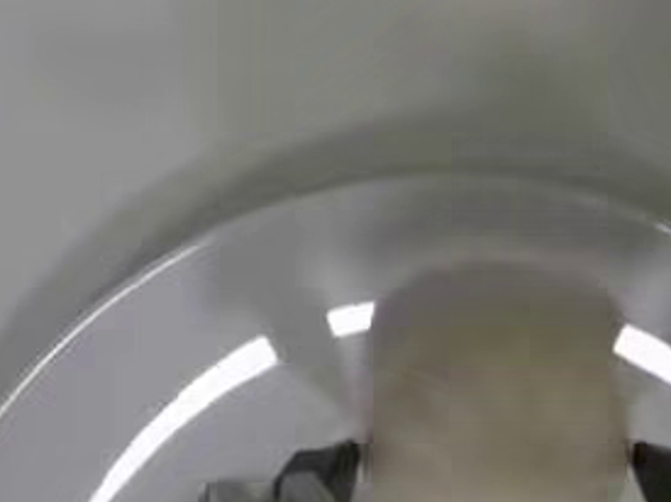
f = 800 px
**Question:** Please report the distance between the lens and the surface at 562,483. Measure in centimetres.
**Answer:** about 25.3 centimetres

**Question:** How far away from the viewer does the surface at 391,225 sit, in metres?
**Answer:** about 0.223 metres

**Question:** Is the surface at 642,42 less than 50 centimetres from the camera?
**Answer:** yes

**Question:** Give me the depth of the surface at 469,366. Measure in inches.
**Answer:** about 9.2 inches

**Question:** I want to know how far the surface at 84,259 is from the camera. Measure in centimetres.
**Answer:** about 25.3 centimetres

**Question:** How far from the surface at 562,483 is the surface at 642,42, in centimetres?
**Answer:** about 14.5 centimetres

